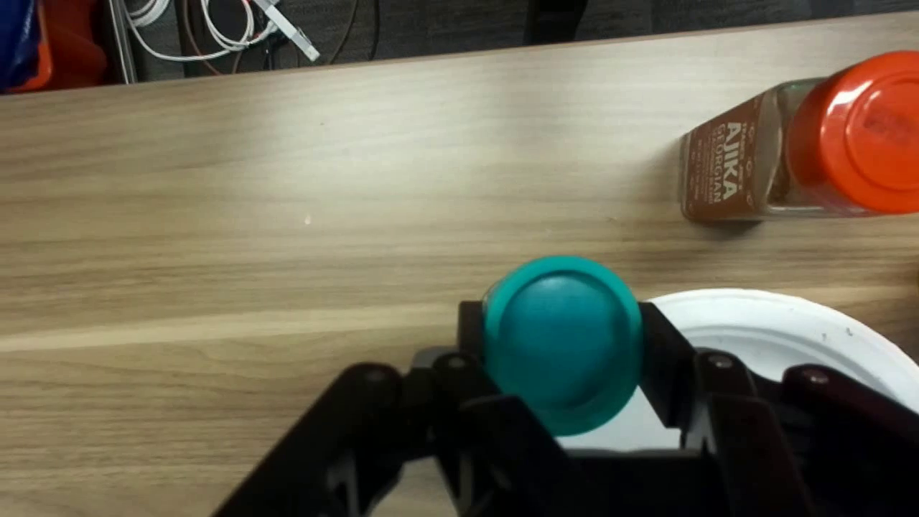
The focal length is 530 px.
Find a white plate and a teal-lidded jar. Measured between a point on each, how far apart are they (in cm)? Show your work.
White plate: pixel (780, 331), depth ≈ 21.3 cm
Teal-lidded jar: pixel (563, 350), depth ≈ 15.6 cm
Gap across the image ≈ 9.9 cm
Depth gap = 21.3 - 15.6 = 5.7 cm
Straight-line distance = √(gap across the image² + depth gap²) = √(9.9² + 5.7²) = 11.4 cm
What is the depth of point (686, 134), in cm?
24.5
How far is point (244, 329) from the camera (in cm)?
26.6
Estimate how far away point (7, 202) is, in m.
0.272
